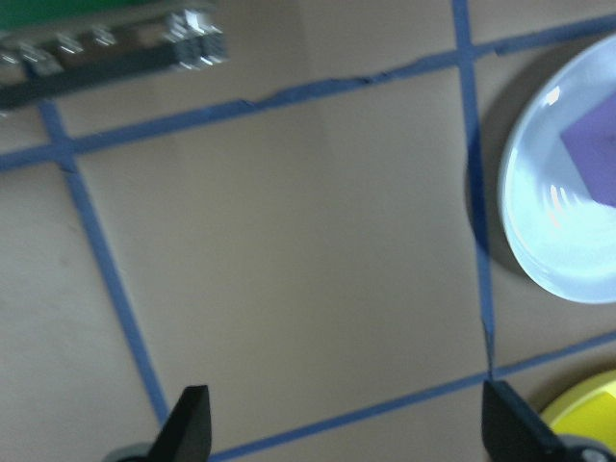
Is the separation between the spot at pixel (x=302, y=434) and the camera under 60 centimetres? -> Yes.
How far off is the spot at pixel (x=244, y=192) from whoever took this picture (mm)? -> 275 millimetres.
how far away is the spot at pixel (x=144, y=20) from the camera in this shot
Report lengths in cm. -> 17.6 centimetres.
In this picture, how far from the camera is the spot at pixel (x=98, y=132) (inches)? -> 9.9 inches.
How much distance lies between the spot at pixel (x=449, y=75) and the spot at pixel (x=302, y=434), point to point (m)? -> 0.273 metres.
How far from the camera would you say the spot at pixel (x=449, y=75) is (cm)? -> 27.5 centimetres.
